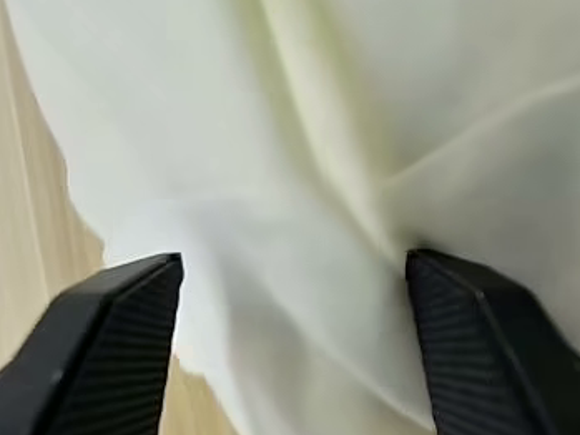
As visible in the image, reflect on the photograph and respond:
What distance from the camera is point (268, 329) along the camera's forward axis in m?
0.109

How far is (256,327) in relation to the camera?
0.110 meters

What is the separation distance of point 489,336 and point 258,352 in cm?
5.9

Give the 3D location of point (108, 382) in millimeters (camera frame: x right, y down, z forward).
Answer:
(-24, 22, 68)

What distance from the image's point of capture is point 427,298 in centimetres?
7.6

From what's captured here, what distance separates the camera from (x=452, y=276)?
72 mm

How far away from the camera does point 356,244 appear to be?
92 mm

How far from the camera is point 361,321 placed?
92mm

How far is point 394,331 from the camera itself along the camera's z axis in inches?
3.58

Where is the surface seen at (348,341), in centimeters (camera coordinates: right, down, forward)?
(1.1, 2.3, 9.5)

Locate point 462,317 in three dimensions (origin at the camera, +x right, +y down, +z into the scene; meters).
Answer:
(0.024, 0.014, 0.071)

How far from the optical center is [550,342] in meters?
0.062

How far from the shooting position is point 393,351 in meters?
0.092
